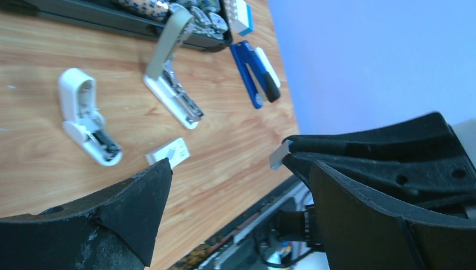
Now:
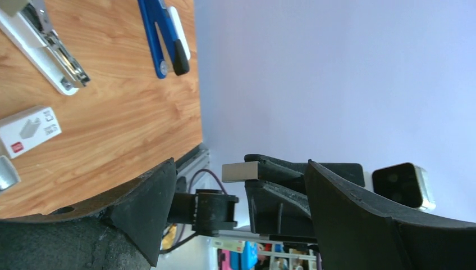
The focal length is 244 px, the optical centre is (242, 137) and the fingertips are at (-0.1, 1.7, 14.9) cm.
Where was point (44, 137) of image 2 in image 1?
[179, 159]
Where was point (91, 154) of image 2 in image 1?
[212, 174]
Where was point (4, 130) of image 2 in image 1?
[156, 155]
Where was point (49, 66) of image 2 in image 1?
[178, 109]
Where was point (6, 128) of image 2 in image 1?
[157, 154]
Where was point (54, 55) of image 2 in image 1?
[180, 101]
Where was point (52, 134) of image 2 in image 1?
[183, 157]
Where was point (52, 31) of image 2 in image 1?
[178, 84]
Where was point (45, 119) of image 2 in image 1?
[178, 146]
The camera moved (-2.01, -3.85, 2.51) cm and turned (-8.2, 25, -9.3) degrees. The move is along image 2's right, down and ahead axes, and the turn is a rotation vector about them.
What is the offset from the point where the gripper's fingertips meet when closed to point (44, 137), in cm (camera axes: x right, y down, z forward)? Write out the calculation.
Same point in image 1: (179, 159)
Lens distortion: small
Without the rotation = (179, 159) rotated by (8.2, -25, 9.3) degrees = (41, 101)
Disparity in y = 101 − 137 = -36 px
Pixels from centre = 101 − 137 = -36 px
Depth = (focal length × move down − pixels from centre × move ahead) / disparity = (244 × (-3.85) − (-36) × 2.51) / (-36) = (-939.4 − (-90.36)) / (-36) = -849.04 / (-36) = 23.6 cm
Right of the camera ≈ -19.5 cm
Down from the camera ≈ 0.0 cm
From the fingertips = (right, down, depth) − fingertips = (-19.5, 0.0, 23.6) − (-0.1, 1.7, 14.9) = (-19.4, -1.7, 8.7) cm
Would closing now pinch that exact spot? no
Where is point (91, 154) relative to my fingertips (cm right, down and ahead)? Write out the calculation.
Same point in image 1: (212, 174)
Lens distortion: small
Without the rotation = (212, 174) rotated by (8.2, -25, 9.3) degrees = (87, 126)
Disparity in y = 126 − 154 = -28 px
Pixels from centre = 126 − 137 = -11 px
Depth = (focal length × move down − pixels from centre × move ahead) / disparity = (244 × (-3.85) − (-11) × 2.51) / (-28) = (-939.4 − (-27.61)) / (-28) = -911.79 / (-28) = 32.6 cm
Right of the camera ≈ -20.4 cm
Down from the camera ≈ 2.3 cm
From the fingertips = (right, down, depth) − fingertips = (-20.4, 2.3, 32.6) − (-0.1, 1.7, 14.9) = (-20.3, 0.6, 17.7) cm
Would closing now pinch that exact spot? no
